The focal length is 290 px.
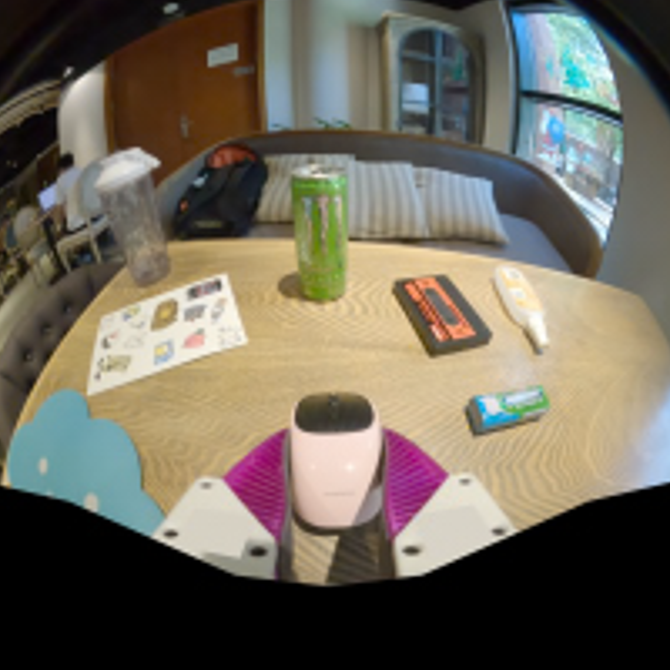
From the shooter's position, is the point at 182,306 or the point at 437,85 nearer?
the point at 182,306

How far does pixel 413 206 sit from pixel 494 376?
2.877 ft

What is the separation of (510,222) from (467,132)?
1.699 meters

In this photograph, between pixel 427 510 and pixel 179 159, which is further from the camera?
pixel 179 159

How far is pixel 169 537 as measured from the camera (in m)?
0.061

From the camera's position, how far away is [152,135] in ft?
6.832

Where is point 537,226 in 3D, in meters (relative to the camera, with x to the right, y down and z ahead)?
(0.924, -0.478, 1.018)

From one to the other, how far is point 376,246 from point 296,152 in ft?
3.484

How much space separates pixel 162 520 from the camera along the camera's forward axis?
0.160 metres

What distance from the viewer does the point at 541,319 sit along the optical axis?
0.297 metres

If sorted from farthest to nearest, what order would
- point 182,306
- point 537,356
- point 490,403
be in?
point 182,306 → point 537,356 → point 490,403

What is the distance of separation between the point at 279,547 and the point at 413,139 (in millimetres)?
1427

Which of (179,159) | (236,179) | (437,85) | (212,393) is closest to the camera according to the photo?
(212,393)

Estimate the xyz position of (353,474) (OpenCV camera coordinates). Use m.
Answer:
(0.009, 0.064, 0.124)

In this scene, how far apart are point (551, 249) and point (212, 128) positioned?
2.965 m

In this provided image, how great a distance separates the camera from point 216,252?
0.451 meters

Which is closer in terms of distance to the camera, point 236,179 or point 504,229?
point 504,229

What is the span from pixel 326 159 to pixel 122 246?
1.039 meters

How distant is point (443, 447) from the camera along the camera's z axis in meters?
0.218

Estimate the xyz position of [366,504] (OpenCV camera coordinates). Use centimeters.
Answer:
(1.6, 8.2, 12.5)

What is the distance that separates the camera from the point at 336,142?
1139 mm

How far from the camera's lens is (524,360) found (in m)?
0.280

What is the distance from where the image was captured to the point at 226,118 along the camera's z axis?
2111 mm
